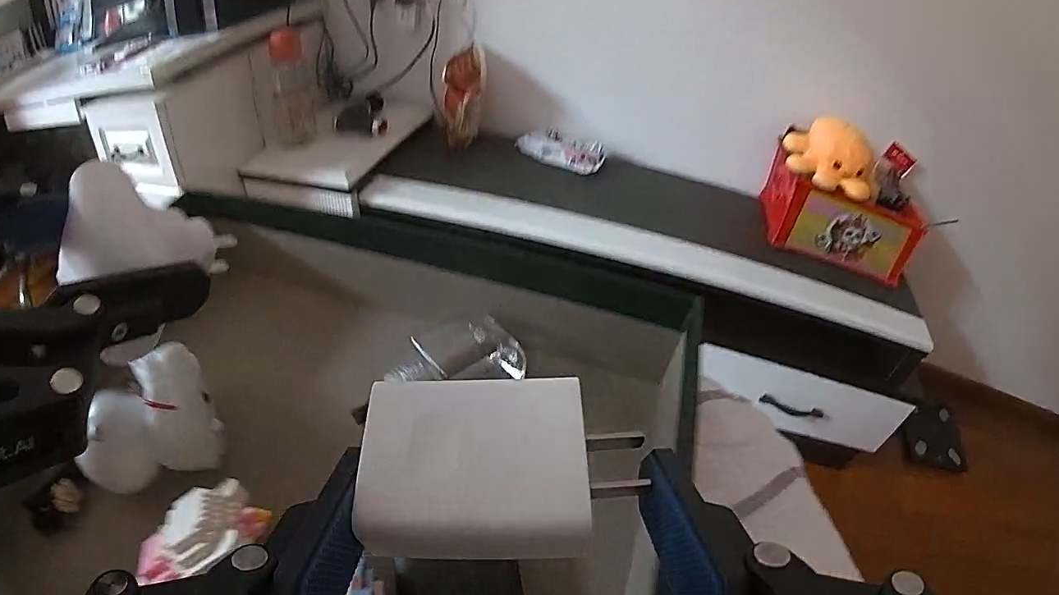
how wide would u say the white charger block is
Options: 2 cm | 5 cm | 1 cm
Answer:
5 cm
